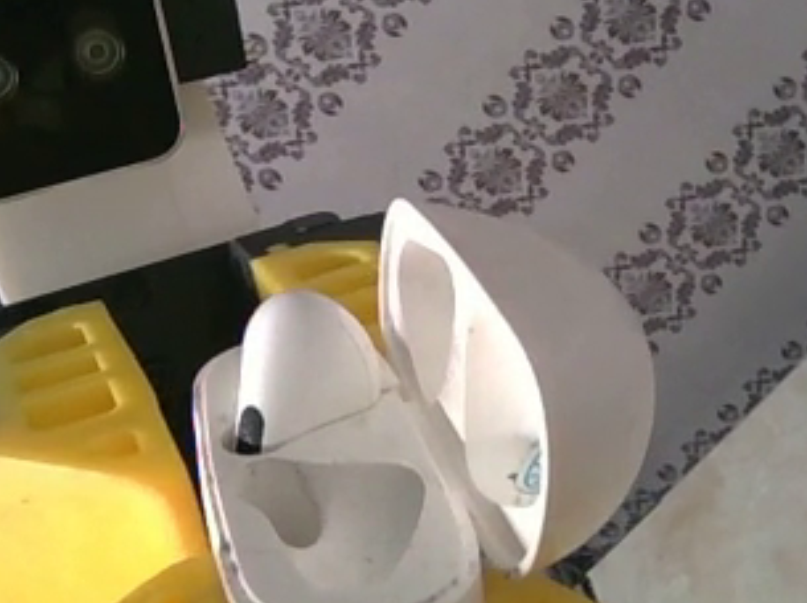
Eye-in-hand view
> If a gripper meant to grasp the rightmost of the earbud at [310, 374] or the lid in the image slipped onto the other one, which did it end up grasping?
the earbud
> To avoid crossing, the arm entering from the image's left edge should take which object, the earbud at [310, 374] or the lid?
the earbud
